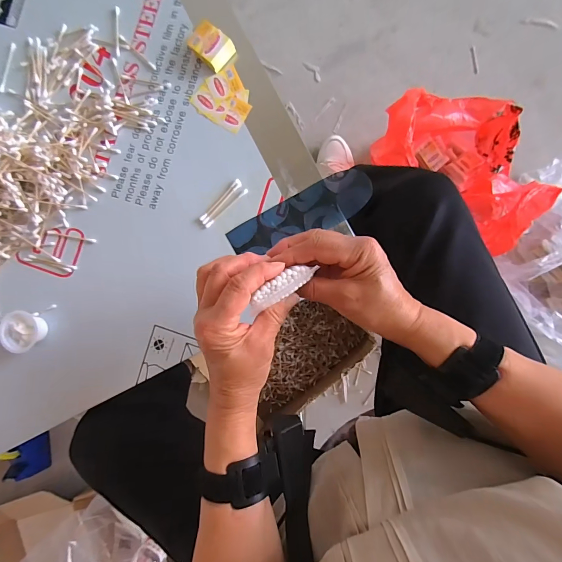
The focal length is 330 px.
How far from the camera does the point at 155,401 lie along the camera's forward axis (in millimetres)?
454

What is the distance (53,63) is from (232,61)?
25.7 cm

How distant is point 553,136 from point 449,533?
98.3 cm

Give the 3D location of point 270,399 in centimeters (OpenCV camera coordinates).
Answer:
(-2.6, 29.4, 82.7)

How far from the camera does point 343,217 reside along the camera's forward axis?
42.4 centimetres

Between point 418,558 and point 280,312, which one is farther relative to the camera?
point 280,312

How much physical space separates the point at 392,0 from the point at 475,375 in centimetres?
105.8

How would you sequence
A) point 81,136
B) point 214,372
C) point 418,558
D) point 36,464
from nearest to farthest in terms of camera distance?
point 418,558 → point 214,372 → point 81,136 → point 36,464

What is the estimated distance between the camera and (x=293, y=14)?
35.64 inches

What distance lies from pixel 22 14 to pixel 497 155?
0.865m

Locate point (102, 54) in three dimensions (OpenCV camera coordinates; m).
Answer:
(-0.251, -0.319, 0.468)

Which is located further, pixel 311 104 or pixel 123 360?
pixel 311 104

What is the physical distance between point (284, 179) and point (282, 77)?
629 mm

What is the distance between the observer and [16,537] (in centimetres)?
93.2

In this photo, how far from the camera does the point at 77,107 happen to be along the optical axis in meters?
0.460

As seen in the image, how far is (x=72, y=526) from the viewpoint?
2.709 feet

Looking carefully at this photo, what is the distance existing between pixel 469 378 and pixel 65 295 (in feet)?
1.622

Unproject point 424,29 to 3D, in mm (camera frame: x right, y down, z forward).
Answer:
(379, -666, 879)

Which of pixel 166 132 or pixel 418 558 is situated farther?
pixel 166 132

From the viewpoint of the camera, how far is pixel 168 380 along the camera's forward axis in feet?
1.509

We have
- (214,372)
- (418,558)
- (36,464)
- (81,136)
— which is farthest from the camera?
(36,464)

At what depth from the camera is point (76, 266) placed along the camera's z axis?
1.514ft

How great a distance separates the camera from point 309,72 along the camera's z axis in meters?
0.900
